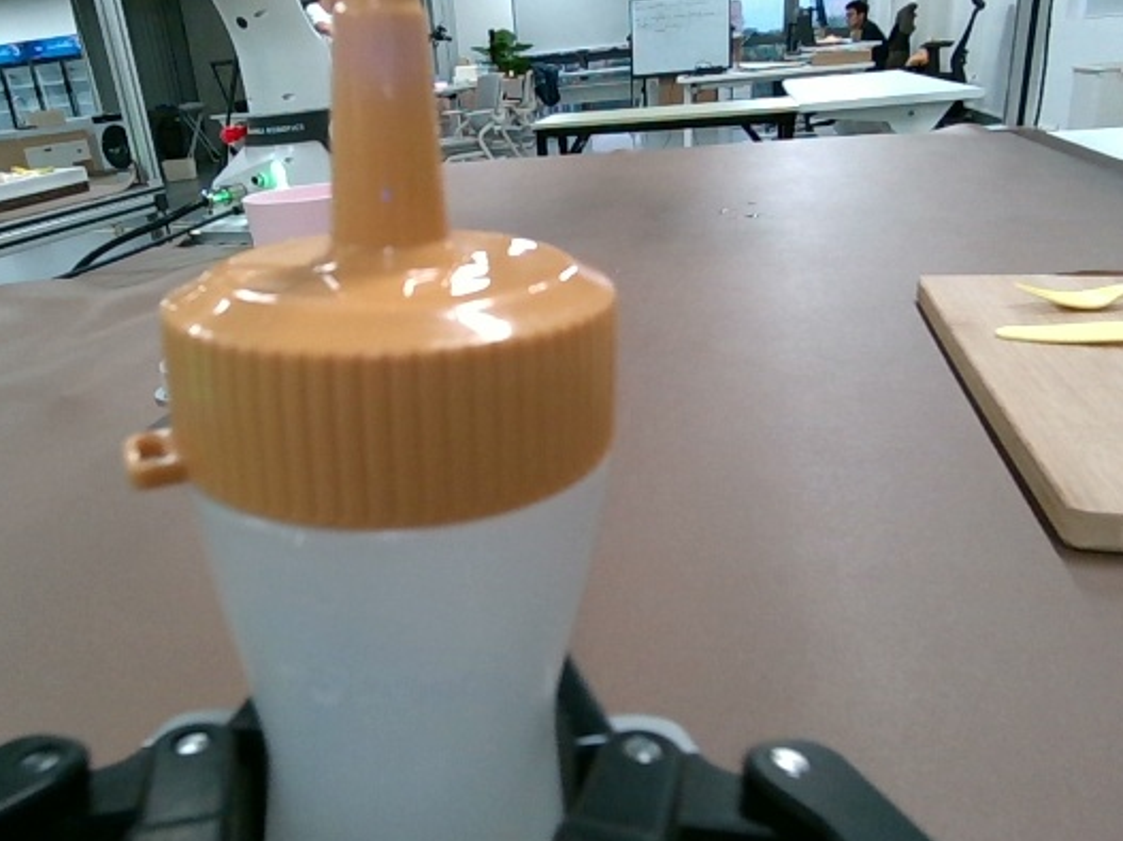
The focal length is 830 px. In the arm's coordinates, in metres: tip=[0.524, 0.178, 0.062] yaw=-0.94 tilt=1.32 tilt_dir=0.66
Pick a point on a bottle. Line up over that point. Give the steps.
Bottle: pixel (393, 501)
Where the gripper would land: below the picture
Error right in the picture ≈ 0.009 m
Error up in the picture ≈ -0.066 m (as if seen from straight overhead; perspective puts the point's pixel above the landing spot)
Picture right, in the arm's axes = (cos(yaw), sin(yaw)) = (cos(-0.94), sin(-0.94)) = (0.590, -0.808)
Picture up, in the arm's axes = (-sin(yaw), cos(yaw)) = (0.808, 0.590)
Move = error right × picture right + error up × picture up = 0.009 × (0.590, -0.808) + (-0.066) × (0.808, 0.590) = (-0.048, -0.046) m
Target = tip + move = (0.524, 0.178) + (-0.048, -0.046) = (0.476, 0.132) m
Distance to move = √((-0.048)² + (-0.046)²) = 0.066 m
Lined up before the move (within 0.02 m)? 0.066 ≥ 0.02, so no
